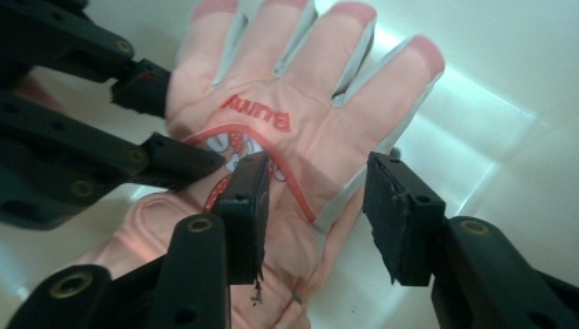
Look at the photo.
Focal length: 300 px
Query: In terms of distance from the camera, by what margin does point (x=147, y=30) exceed point (x=510, y=220)? Use a full sentence.
Result: Along the optical axis, point (x=147, y=30) is offset behind point (x=510, y=220) by 7.6 centimetres.
Query: Estimate depth: point (x=135, y=47). Use a full sentence.
Result: Looking through the camera, point (x=135, y=47) is about 27.6 centimetres away.
Query: distance point (x=147, y=30) and point (x=135, y=47)
Use a full sentence.
Result: A straight line from point (x=147, y=30) to point (x=135, y=47) would be 2.0 centimetres long.
